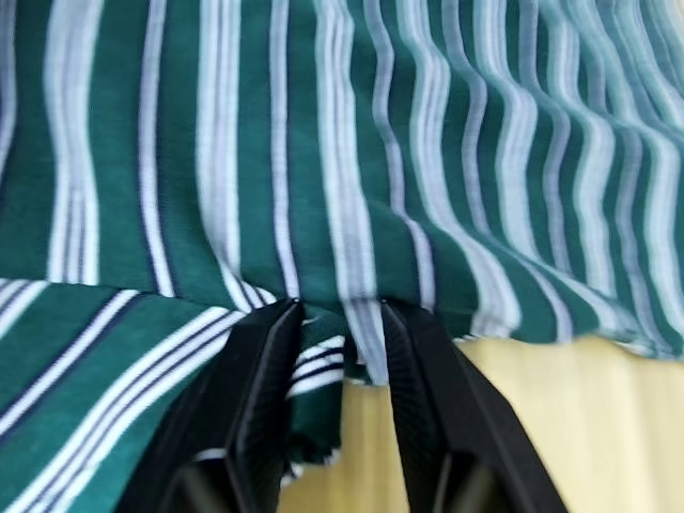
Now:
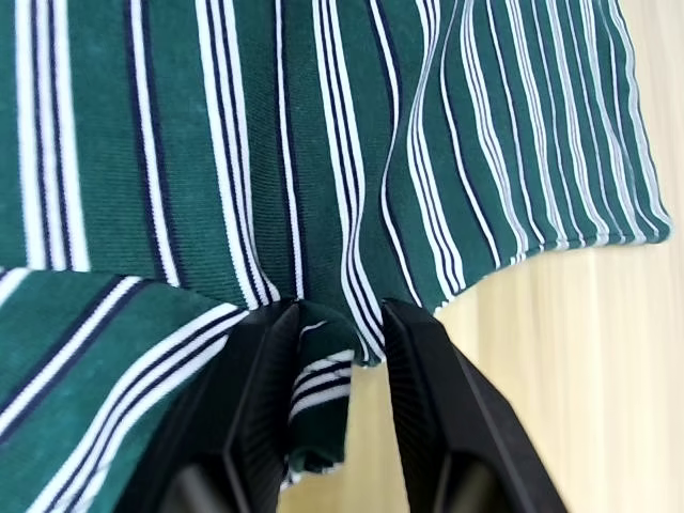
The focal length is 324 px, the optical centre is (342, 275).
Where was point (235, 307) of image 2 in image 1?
moved
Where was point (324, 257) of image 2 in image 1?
moved
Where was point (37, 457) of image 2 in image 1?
moved
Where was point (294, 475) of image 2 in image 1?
on the gripper
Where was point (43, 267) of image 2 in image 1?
moved
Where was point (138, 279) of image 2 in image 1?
moved
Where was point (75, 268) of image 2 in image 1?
moved
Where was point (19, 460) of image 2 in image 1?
moved
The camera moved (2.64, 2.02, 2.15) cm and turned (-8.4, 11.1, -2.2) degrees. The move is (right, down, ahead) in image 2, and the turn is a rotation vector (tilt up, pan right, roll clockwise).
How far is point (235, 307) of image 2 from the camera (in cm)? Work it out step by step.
Same point in image 1: it moved, so can't triangulate
Depth ≈ 9.2 cm
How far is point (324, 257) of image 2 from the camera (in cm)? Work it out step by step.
Same point in image 1: it moved, so can't triangulate
Depth ≈ 10.6 cm
